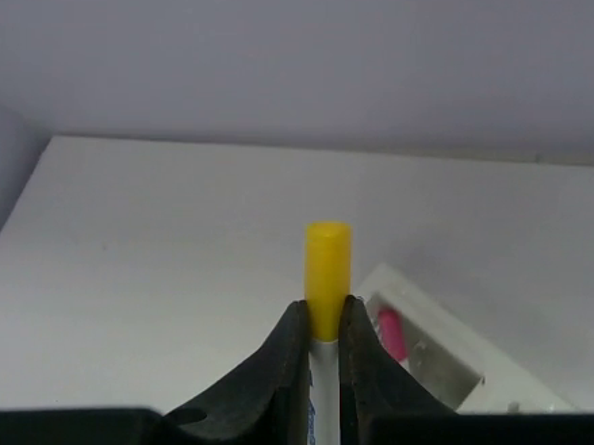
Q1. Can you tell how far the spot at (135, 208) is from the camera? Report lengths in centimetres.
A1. Maybe 60.4 cm.

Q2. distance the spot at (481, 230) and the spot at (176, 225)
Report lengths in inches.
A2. Somewhere around 12.2 in.

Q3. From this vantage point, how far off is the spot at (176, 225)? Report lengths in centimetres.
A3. Estimated at 56.6 cm.

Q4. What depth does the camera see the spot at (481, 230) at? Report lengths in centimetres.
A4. 41.7 cm or so.

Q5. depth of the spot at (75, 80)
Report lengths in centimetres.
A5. 57.3 cm.

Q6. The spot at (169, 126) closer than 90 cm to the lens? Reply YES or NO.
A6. YES.

